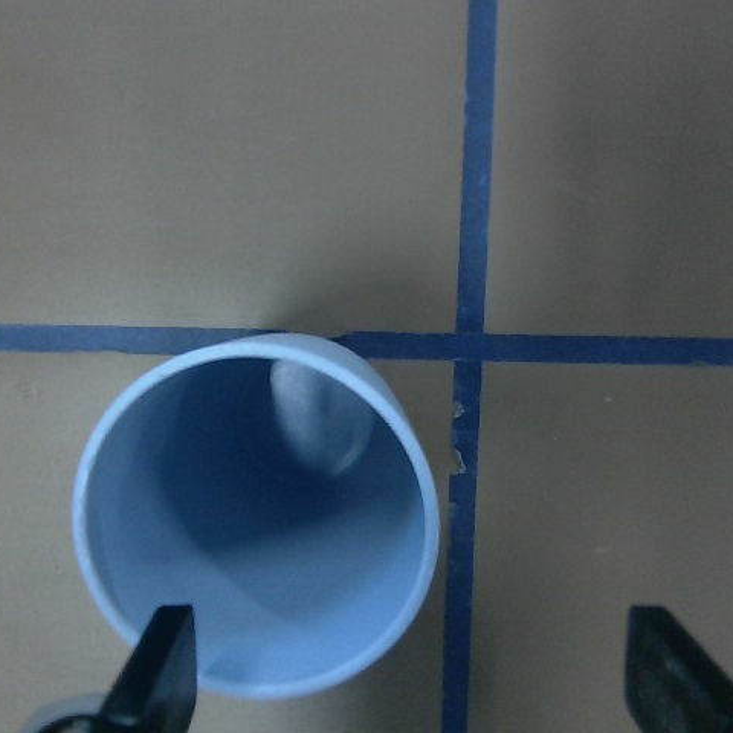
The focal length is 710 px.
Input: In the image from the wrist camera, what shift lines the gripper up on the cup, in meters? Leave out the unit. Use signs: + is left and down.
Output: [0.046, -0.006]
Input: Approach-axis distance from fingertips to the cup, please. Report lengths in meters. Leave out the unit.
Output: 0.088
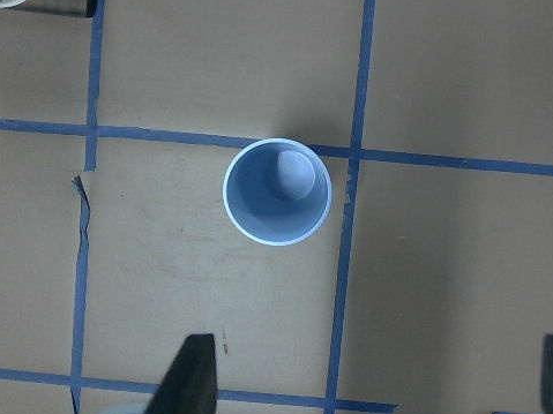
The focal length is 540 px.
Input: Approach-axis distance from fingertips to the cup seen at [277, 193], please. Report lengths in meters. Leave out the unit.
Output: 0.330
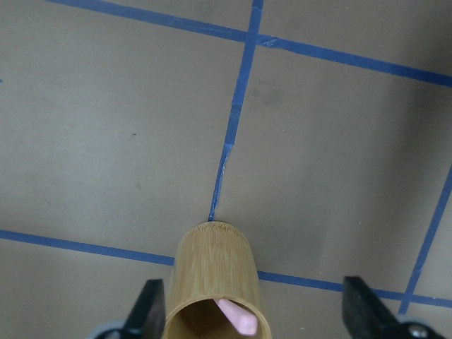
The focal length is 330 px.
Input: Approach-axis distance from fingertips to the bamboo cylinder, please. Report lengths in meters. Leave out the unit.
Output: 0.092
